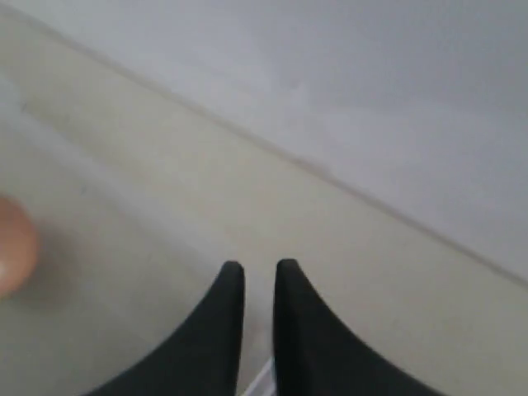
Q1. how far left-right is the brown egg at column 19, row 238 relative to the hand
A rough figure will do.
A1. left 10 centimeters

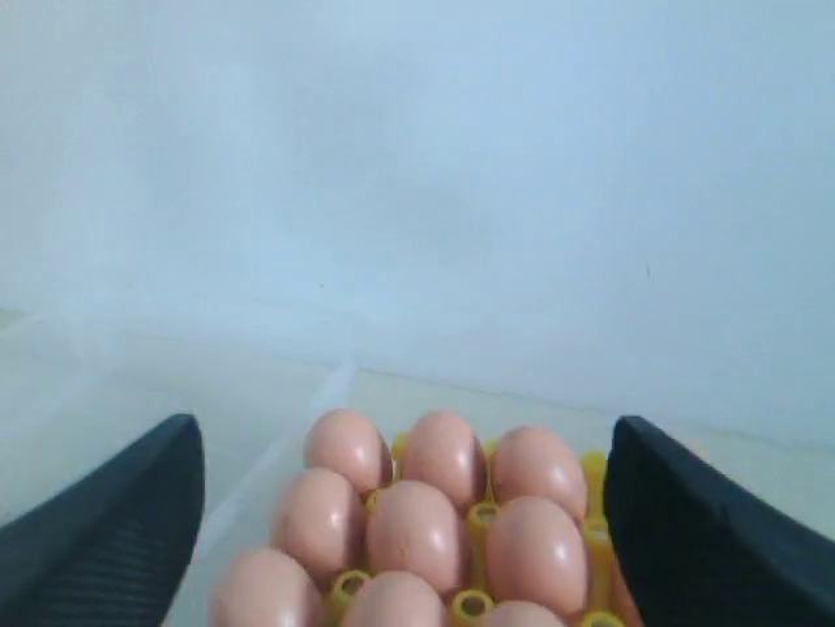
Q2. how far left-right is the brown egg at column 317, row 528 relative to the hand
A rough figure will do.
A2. left 4 centimeters

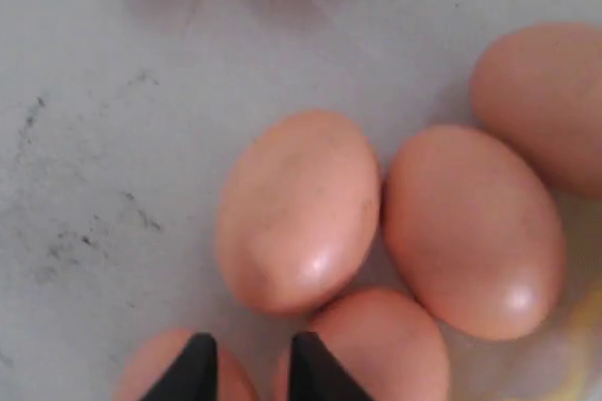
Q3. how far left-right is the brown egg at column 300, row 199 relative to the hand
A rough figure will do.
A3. right 1 centimeter

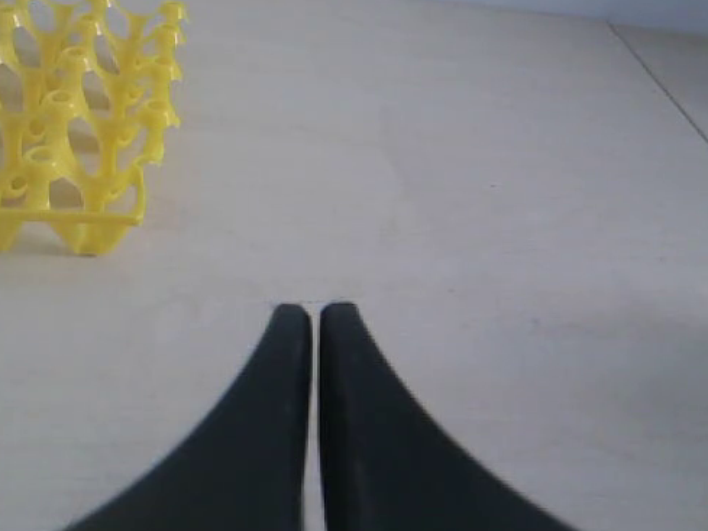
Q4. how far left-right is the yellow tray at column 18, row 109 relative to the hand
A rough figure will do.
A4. left 18 centimeters

